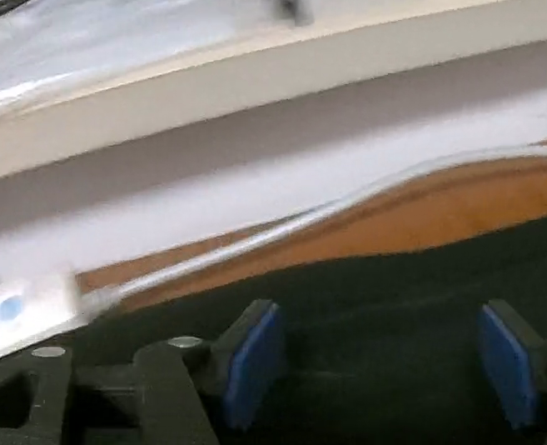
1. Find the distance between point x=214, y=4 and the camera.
Point x=214, y=4 sits about 30.1 cm away.
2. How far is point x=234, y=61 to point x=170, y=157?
Roughly 8.0 cm in a straight line.
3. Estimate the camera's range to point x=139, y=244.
Roughly 34.2 cm.
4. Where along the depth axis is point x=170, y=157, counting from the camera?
The camera is 32.3 cm from point x=170, y=157.
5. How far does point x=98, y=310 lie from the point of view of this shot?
Roughly 29.4 cm.
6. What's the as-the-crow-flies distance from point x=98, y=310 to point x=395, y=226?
15.8 cm or so.
